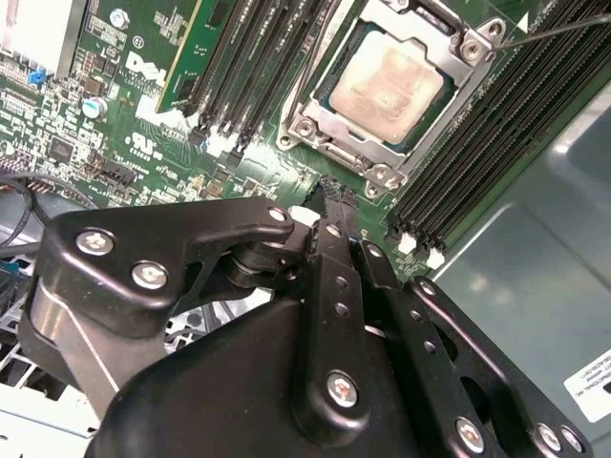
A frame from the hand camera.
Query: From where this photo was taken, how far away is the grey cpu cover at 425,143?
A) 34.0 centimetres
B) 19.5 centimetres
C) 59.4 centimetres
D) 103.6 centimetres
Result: B
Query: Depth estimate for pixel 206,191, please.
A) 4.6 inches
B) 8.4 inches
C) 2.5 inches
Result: B
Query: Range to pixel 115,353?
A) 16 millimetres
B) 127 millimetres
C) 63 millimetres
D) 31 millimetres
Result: C
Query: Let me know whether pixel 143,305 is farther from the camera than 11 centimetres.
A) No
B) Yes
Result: A
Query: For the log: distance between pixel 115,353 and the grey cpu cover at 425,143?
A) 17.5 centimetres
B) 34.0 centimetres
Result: A
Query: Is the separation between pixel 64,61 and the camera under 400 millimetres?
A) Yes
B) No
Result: A
